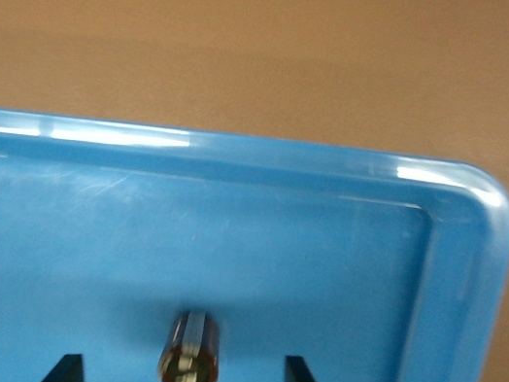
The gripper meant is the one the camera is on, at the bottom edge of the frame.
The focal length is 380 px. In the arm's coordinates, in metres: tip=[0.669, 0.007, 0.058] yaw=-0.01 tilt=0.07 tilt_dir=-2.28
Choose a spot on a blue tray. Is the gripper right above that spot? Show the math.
Blue tray: pixel (330, 253)
Spot straight below the gripper: (186, 365)
Error right in the picture ≈ 0.079 m
Error up in the picture ≈ 0.045 m
Picture right, in the arm's axes = (cos(yaw), sin(yaw)) = (cos(-0.01), sin(-0.01)) = (1.000, -0.010)
Picture up, in the arm's axes = (-sin(yaw), cos(yaw)) = (0.010, 1.000)
Move = error right · picture right + error up · picture up = 0.079 · (1.000, -0.010) + 0.045 · (0.010, 1.000) = (0.079, 0.044) m
New position = tip + move = (0.669, 0.007) + (0.079, 0.044) = (0.748, 0.051) m
Distance to move = √(0.079² + 0.044²) = 0.090 m
Lined up (within 0.02 m)? 0.090 ≥ 0.02, so no
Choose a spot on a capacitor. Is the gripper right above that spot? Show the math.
Capacitor: pixel (189, 355)
Spot straight below the gripper: (186, 365)
Error right in the picture ≈ 0.002 m
Error up in the picture ≈ 0.004 m
Picture right, in the arm's axes = (cos(yaw), sin(yaw)) = (cos(-0.01), sin(-0.01)) = (1.000, -0.010)
Picture up, in the arm's axes = (-sin(yaw), cos(yaw)) = (0.010, 1.000)
Move = error right · picture right + error up · picture up = 0.002 · (1.000, -0.010) + 0.004 · (0.010, 1.000) = (0.002, 0.004) m
New position = tip + move = (0.669, 0.007) + (0.002, 0.004) = (0.671, 0.011) m
Distance to move = √(0.002² + 0.004²) = 0.004 m
Lined up (within 0.02 m)? 0.004 < 0.02, so yes
